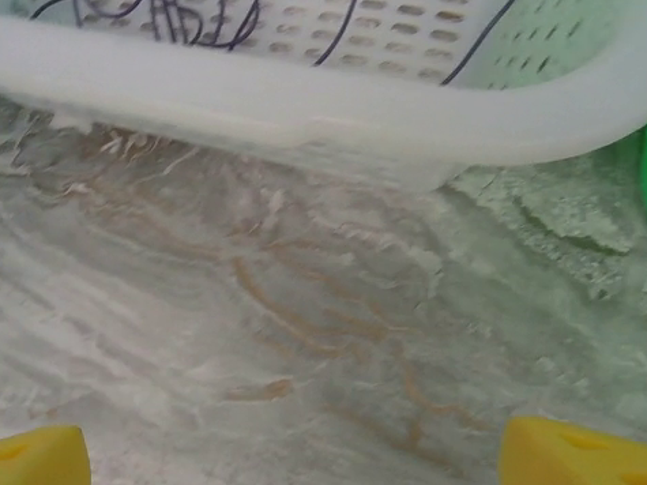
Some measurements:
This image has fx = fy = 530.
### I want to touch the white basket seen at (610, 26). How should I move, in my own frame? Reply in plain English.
5.7 centimeters to the right, 6.7 centimeters up and 3.3 centimeters forward to get there.

